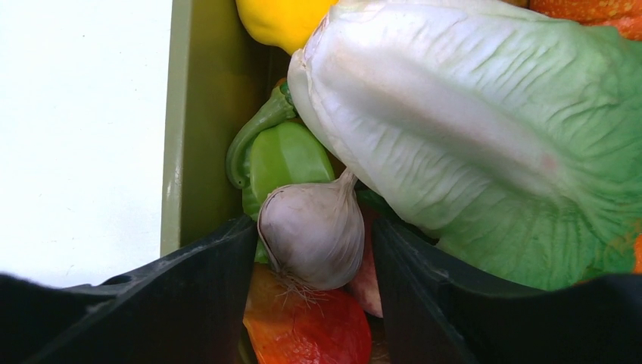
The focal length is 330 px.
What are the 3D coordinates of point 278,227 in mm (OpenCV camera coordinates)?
(-15, 18, 126)

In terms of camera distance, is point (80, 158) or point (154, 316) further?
point (80, 158)

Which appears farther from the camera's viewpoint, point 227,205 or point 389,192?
point 227,205

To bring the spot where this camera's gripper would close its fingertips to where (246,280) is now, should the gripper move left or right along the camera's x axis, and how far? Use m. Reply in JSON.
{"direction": "left", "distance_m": 0.026}

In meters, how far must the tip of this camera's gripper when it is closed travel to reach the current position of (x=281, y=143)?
0.041

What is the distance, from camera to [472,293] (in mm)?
58

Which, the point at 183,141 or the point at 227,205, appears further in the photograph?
the point at 227,205

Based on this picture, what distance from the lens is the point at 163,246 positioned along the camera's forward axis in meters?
0.124

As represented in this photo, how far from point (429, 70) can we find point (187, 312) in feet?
0.309

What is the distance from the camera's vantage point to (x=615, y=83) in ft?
0.359

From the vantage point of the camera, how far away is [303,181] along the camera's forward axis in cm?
15.9

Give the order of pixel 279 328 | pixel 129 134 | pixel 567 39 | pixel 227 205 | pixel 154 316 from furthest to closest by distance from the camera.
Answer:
pixel 129 134, pixel 227 205, pixel 279 328, pixel 567 39, pixel 154 316

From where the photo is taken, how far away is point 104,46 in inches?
11.42

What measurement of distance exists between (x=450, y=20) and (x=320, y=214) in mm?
79

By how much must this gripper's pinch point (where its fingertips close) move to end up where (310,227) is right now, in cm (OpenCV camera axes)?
(0.0, 0.0, -2.4)

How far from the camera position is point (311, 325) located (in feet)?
0.463

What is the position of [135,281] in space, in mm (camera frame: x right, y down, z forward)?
(-40, 22, 71)

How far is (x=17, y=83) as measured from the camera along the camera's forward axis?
294 millimetres

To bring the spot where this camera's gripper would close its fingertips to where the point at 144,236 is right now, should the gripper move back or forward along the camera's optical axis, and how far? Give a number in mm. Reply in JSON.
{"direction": "forward", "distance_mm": 151}

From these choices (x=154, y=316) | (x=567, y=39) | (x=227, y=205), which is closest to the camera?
(x=154, y=316)

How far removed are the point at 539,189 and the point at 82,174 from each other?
348 mm

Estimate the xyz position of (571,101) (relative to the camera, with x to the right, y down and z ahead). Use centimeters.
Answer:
(8.4, -2.6, 10.7)

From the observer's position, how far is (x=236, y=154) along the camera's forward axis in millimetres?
156

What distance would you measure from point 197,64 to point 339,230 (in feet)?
0.279

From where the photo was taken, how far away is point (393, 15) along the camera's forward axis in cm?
10.3

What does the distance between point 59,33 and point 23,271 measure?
222 mm

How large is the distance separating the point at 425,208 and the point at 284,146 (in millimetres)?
73
